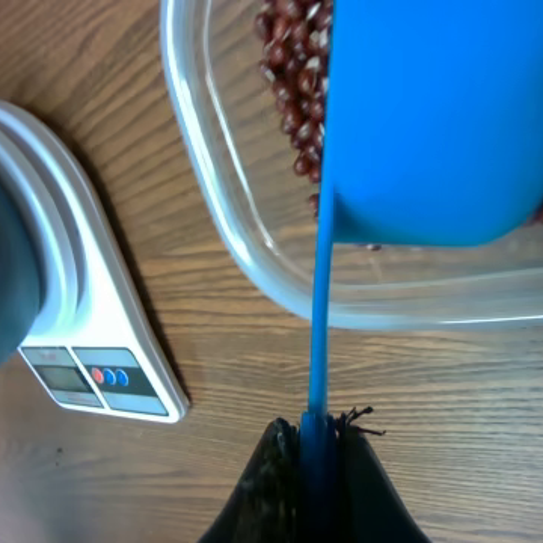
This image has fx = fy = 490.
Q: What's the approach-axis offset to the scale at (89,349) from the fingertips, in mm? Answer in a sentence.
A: The approach depth from the fingertips to the scale at (89,349) is about 196 mm.
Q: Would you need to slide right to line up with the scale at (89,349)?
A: Nope.
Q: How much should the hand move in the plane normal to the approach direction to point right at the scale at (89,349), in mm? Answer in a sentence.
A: Move the gripper 159 mm to the left and 109 mm down.
